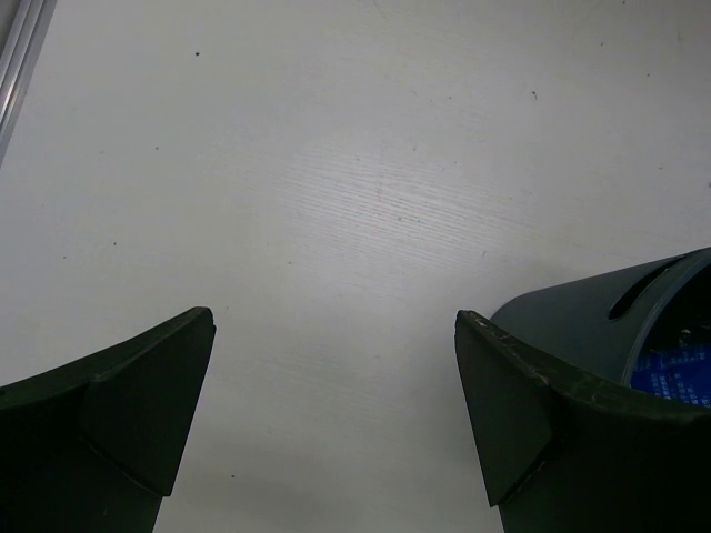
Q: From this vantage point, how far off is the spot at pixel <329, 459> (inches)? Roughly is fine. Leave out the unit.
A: 16
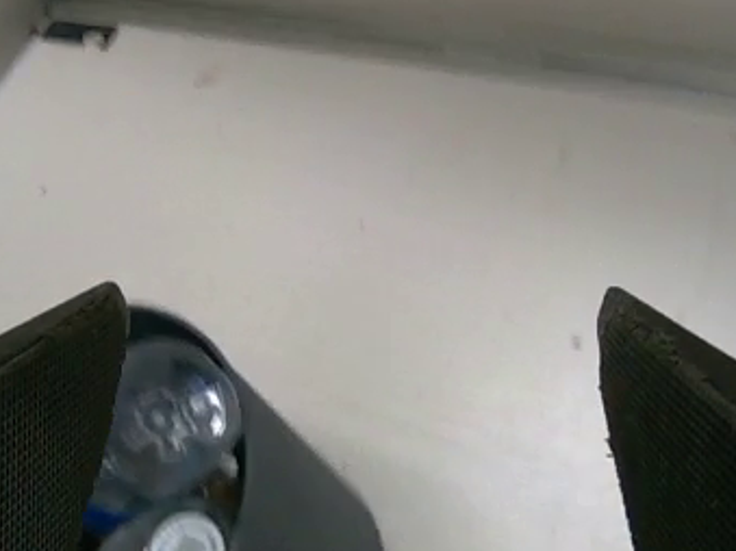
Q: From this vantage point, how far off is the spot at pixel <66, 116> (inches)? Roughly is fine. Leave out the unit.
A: 35
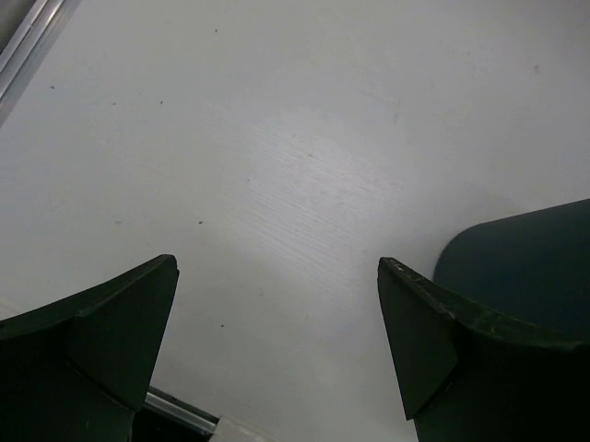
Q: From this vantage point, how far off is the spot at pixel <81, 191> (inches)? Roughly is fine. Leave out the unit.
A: 15
